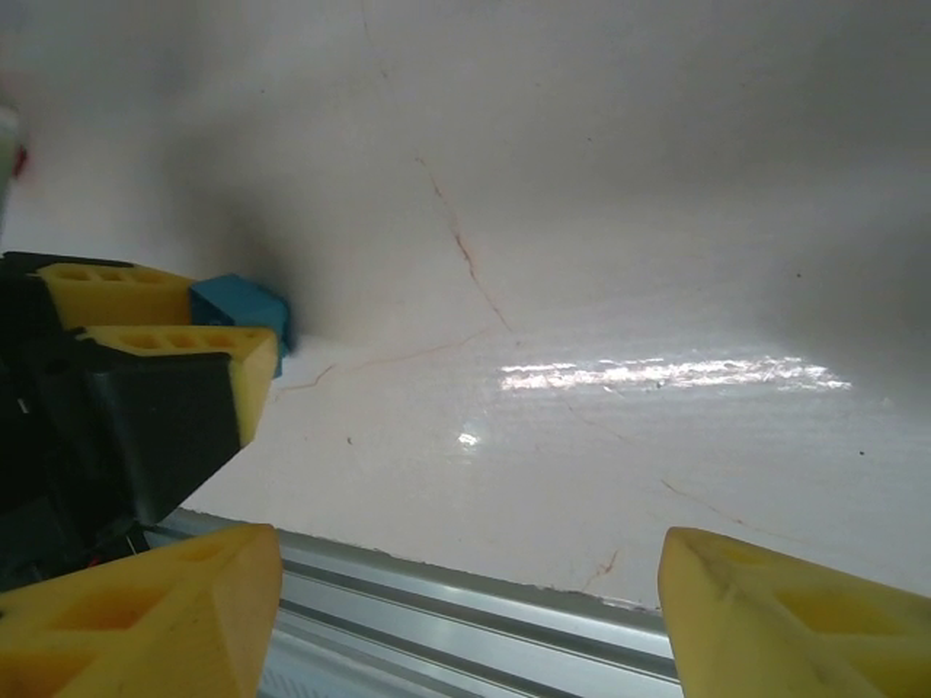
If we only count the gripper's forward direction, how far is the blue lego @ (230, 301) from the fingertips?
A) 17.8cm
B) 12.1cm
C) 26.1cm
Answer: B
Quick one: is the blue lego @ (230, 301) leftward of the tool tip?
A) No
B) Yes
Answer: B
